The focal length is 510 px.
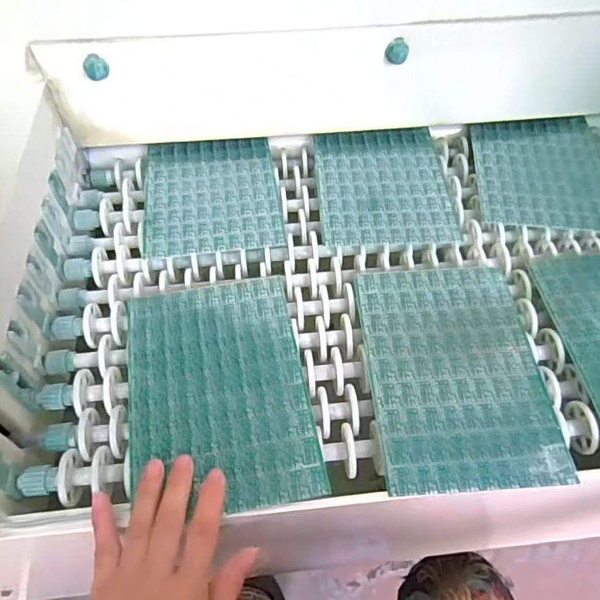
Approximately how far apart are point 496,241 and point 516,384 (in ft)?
0.553

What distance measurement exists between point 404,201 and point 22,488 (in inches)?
17.03

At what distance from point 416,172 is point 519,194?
0.112m

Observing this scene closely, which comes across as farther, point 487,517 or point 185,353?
point 487,517

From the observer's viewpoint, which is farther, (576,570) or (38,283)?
(576,570)

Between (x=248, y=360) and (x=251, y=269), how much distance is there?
121 millimetres

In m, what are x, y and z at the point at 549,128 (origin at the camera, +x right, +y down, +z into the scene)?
(0.305, -0.210, 0.620)

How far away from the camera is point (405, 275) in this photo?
475 mm

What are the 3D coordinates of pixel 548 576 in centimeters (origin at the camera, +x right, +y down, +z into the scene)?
(58.3, 64.8, 118.8)

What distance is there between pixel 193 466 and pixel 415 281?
0.830 ft

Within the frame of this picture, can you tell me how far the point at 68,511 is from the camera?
1.211ft

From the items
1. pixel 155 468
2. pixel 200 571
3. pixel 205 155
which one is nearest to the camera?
pixel 200 571

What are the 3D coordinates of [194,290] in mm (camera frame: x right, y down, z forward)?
(-97, -9, 466)

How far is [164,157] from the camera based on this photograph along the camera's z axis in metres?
0.584

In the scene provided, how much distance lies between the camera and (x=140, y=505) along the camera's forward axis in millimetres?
346

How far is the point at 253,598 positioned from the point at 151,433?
38.1 centimetres

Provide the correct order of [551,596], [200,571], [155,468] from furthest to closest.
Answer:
[551,596], [155,468], [200,571]

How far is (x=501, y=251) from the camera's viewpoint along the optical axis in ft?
1.665

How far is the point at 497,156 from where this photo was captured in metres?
0.583

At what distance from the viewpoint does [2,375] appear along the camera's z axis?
0.378 m

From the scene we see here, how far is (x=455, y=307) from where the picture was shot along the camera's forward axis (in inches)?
17.98

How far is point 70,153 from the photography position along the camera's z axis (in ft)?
1.830

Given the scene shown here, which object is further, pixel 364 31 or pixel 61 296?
pixel 364 31
